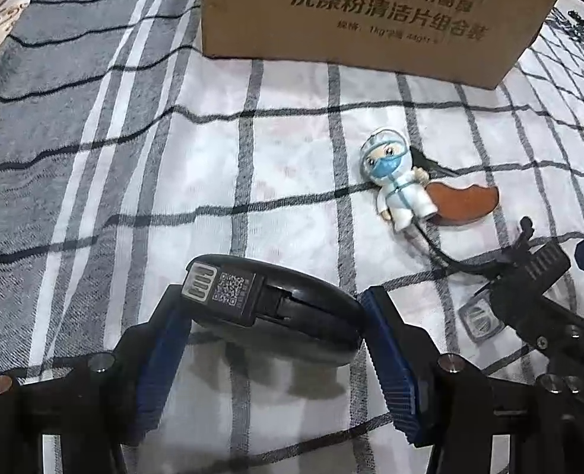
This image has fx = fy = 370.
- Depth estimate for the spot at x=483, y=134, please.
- 22.2cm
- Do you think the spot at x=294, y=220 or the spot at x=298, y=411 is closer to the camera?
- the spot at x=298, y=411
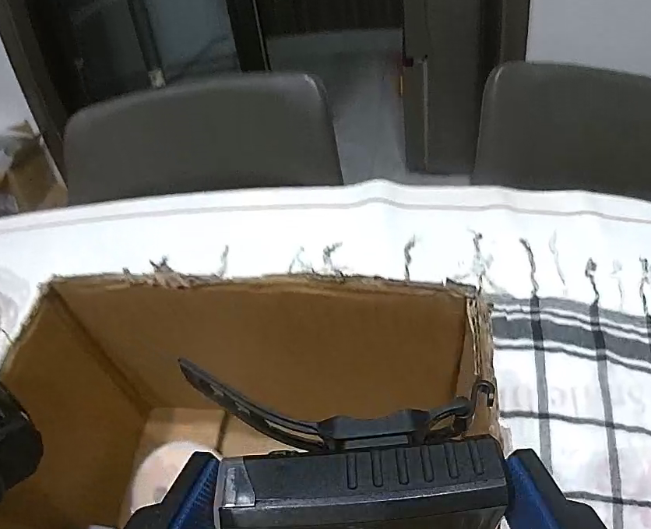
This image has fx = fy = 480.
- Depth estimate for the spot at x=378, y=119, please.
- 212.4cm
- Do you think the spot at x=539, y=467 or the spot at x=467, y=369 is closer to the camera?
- the spot at x=539, y=467
